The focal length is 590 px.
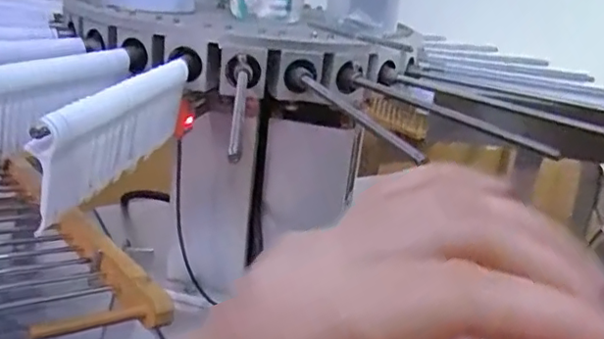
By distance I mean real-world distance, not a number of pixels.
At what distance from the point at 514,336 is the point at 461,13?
1082 millimetres

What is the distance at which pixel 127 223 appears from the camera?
36.46 inches

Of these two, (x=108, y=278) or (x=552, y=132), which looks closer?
(x=108, y=278)

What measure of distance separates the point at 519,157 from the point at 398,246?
56.5 centimetres

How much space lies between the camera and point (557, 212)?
0.694 metres

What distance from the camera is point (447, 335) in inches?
4.96

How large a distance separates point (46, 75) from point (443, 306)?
405mm

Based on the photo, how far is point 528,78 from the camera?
26.62 inches

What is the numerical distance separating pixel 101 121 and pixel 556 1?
41.63 inches

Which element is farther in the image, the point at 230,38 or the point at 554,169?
the point at 554,169

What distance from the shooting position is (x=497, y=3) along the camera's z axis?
1.134m

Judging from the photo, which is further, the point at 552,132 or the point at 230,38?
the point at 552,132

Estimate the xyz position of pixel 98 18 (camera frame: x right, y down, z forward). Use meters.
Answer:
(-0.204, -0.152, 0.589)

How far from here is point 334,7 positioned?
2.255ft

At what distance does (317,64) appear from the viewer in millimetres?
551

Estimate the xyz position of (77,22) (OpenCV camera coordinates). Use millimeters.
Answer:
(-230, -151, 600)

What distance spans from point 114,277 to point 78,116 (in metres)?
0.240

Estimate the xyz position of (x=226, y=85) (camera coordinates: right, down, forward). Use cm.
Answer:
(-6.9, -7.6, 53.2)

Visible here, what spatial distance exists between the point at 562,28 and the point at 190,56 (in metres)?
0.954

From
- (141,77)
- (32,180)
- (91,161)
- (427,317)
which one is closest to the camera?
(427,317)

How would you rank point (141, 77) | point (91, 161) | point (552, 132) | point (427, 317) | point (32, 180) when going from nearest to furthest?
point (427, 317) → point (91, 161) → point (141, 77) → point (552, 132) → point (32, 180)

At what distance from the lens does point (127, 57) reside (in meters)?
0.514

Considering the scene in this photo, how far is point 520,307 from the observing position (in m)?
0.127
